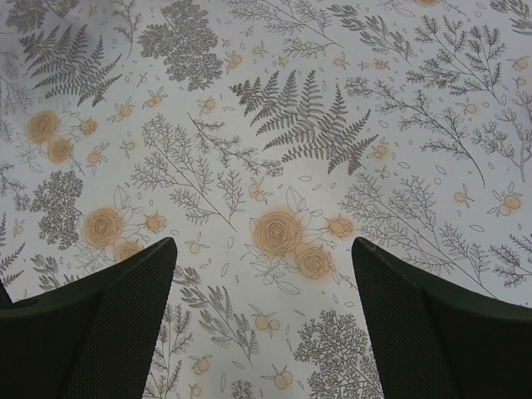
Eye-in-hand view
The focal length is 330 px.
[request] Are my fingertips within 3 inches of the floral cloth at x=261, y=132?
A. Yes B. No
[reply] B
